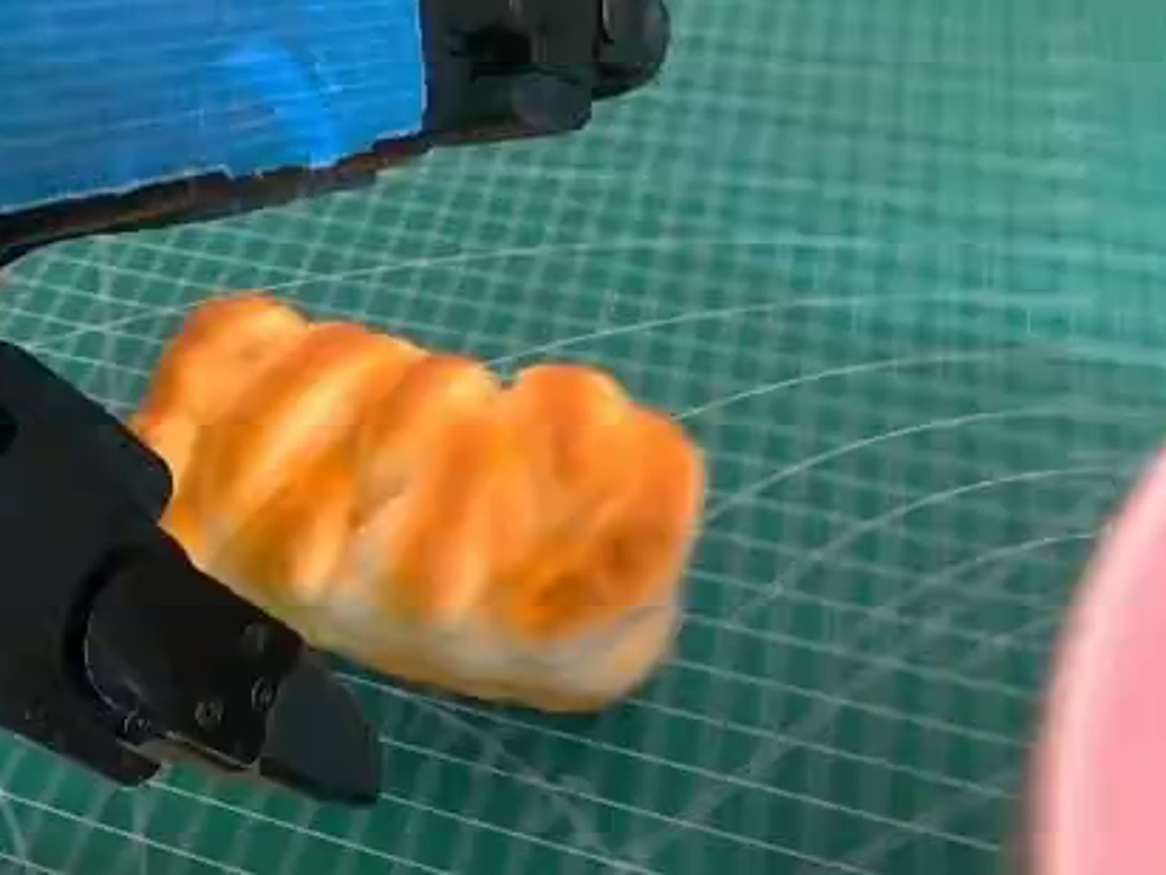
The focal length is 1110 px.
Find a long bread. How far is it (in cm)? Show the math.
Pixel: (420, 536)
Endpoints: (372, 671), (441, 355)
Size in the image = sqrt((441 - 372)**2 + (671 - 355)**2) = 323 px
True size ~ 5.9 cm
Distance from the camera = focal length * true size / size in the image = 1110 * 5.9 / 323 = 20.3 cm
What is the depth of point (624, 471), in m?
0.192
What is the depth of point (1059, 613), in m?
0.208
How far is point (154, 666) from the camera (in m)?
0.092
